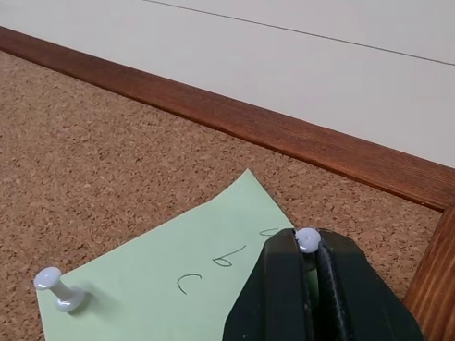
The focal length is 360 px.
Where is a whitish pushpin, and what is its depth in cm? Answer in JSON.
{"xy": [70, 298], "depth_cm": 10.0}
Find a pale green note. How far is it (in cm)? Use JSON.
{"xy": [148, 328], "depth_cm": 9.9}
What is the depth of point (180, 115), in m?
0.156
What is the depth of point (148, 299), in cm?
10.4
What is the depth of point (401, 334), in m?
0.062
